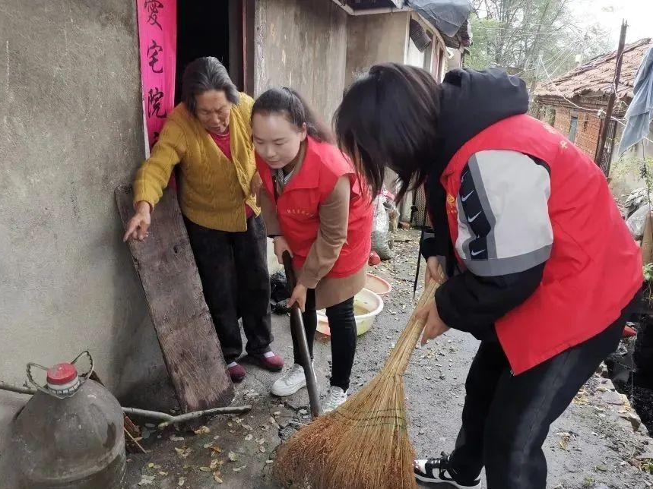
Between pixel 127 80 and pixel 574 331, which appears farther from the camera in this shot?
pixel 127 80

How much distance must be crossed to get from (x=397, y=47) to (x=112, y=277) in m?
6.00

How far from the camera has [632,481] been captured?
2.73 metres

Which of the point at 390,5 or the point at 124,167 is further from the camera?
the point at 390,5

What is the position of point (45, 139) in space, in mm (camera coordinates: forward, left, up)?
(2132, 1275, 479)

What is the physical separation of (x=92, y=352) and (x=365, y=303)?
2.56m

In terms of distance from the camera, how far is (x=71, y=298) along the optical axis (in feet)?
7.96

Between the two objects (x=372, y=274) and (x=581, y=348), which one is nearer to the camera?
(x=581, y=348)

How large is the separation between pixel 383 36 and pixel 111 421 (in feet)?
21.7

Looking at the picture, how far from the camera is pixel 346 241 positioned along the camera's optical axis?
2.65m

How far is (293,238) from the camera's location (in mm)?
2800

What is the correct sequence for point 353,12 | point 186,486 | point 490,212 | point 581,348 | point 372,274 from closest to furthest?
point 490,212 → point 581,348 → point 186,486 → point 372,274 → point 353,12

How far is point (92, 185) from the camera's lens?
95.7 inches

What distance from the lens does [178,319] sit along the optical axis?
9.36 feet

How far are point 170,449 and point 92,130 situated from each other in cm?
183

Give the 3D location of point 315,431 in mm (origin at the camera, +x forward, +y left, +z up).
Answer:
(2215, 54, -896)

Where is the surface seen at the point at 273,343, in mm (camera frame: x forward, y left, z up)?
(3907, 446, -835)

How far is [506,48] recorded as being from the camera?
88.2ft

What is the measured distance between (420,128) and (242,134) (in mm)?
1730

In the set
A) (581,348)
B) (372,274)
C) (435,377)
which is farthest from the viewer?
(372,274)

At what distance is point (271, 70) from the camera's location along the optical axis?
166 inches

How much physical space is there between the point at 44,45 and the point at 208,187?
1.12 metres

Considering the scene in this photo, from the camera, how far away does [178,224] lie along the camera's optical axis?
293 centimetres
